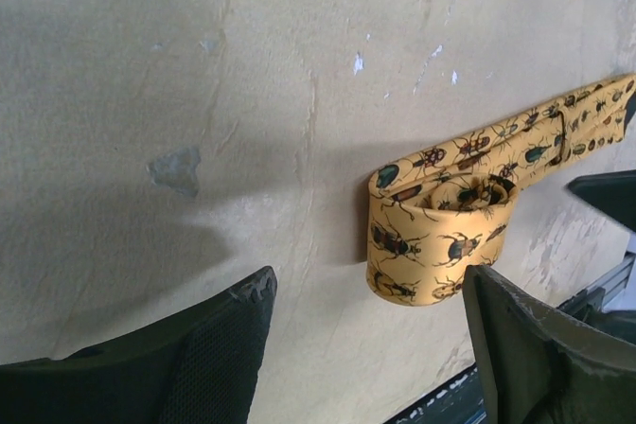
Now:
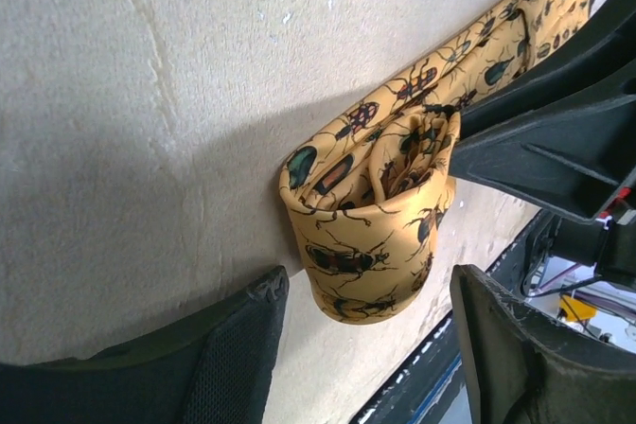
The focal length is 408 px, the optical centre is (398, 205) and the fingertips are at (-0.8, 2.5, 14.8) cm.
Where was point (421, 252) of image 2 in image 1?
[449, 267]
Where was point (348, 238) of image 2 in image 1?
[396, 223]
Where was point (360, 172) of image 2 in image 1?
[424, 196]
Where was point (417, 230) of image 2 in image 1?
[449, 246]
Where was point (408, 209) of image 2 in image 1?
[446, 224]
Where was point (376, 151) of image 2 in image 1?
[439, 189]
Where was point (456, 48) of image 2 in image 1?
[506, 127]
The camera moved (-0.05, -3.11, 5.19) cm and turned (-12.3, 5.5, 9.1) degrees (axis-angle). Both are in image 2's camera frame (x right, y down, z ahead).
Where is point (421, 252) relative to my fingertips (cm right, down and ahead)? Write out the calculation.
In image 1: (449, 267)
Lens distortion: small
With the camera's turn undone = (449, 267) rotated by (12.3, -5.5, -9.1) degrees = (411, 173)
Parallax in y = 173 - 252 = -79 px
Pixels from centre = 173 - 205 = -32 px
Depth = (focal length * move down - pixels from centre * move ahead) / parallax = (408 * (-3.11) - (-32) * 5.19) / (-79) = (-1268.88 - (-166.08)) / (-79) = -1102.8 / (-79) = 14.0 cm
Right of the camera = (x - centre x) * depth / focal length = (421 - 398) * 14.0 / 408 = 0.8 cm
Down from the camera = (y - centre y) * depth / focal length = (252 - 205) * 14.0 / 408 = 1.6 cm
From the fingertips = (right, down, depth) - fingertips = (0.8, 1.6, 14.0) - (-0.8, 2.5, 14.8) = (1.6, -0.9, -0.8) cm
Is that point where the fingertips would close? maybe
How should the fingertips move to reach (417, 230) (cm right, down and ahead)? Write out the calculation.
In image 1: (449, 246)
Lens distortion: small
With the camera's turn undone = (449, 246) rotated by (12.3, -5.5, -9.1) degrees = (409, 153)
Parallax in y = 153 - 230 = -77 px
Pixels from centre = 153 - 205 = -52 px
Depth = (focal length * move down - pixels from centre * move ahead) / parallax = (408 * (-3.11) - (-52) * 5.19) / (-77) = (-1268.88 - (-269.88)) / (-77) = -999 / (-77) = 13.0 cm
Right of the camera = (x - centre x) * depth / focal length = (417 - 398) * 13.0 / 408 = 0.6 cm
Down from the camera = (y - centre y) * depth / focal length = (230 - 205) * 13.0 / 408 = 0.8 cm
From the fingertips = (right, down, depth) - fingertips = (0.6, 0.8, 13.0) - (-0.8, 2.5, 14.8) = (1.4, -1.7, -1.8) cm
Is that point where the fingertips would close? no
